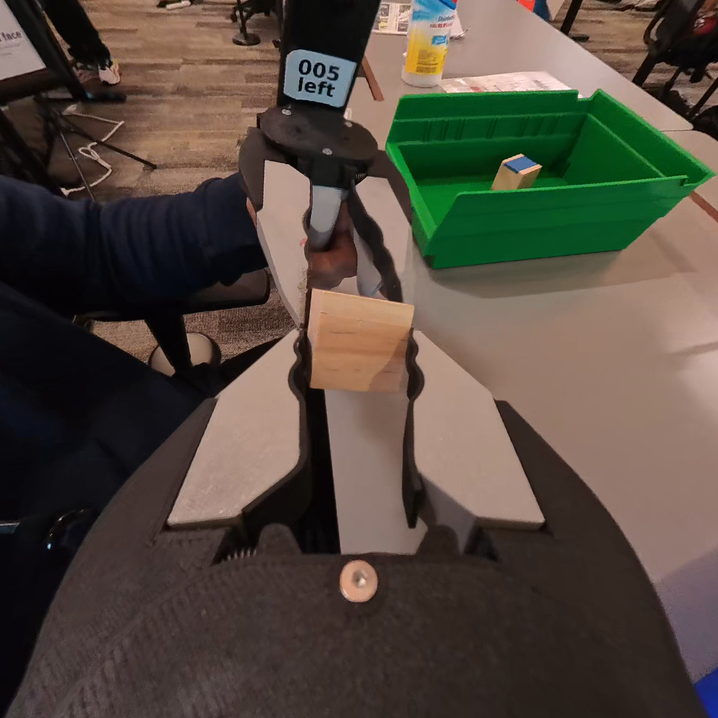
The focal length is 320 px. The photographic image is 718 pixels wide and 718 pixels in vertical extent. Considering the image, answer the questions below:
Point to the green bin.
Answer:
(553, 225)

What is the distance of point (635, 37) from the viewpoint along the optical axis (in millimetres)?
3411

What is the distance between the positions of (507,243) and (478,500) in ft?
1.21

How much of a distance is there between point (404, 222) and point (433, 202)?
1.023 feet

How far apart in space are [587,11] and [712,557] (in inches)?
242.65

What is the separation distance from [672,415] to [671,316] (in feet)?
0.44

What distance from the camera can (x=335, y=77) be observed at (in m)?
0.19

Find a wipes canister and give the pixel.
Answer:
(429,32)

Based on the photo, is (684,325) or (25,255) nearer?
(25,255)

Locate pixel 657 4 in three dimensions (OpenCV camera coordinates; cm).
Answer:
(352.2, -418.7, 382.0)

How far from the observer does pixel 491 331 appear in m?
0.34

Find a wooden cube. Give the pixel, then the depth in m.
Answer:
(359, 344), 0.128 m

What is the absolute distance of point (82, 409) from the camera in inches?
10.40

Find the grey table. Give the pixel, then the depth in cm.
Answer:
(553, 373), 31.4 cm

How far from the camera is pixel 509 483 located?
0.07 m

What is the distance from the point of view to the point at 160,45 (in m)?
2.78

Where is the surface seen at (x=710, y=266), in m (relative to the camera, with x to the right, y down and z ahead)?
(0.446, -0.118, 0.409)

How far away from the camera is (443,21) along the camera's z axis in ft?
1.93

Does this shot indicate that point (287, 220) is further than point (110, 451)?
No

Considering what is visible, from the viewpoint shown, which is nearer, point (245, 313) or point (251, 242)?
point (251, 242)

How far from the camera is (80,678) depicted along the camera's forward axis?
42mm
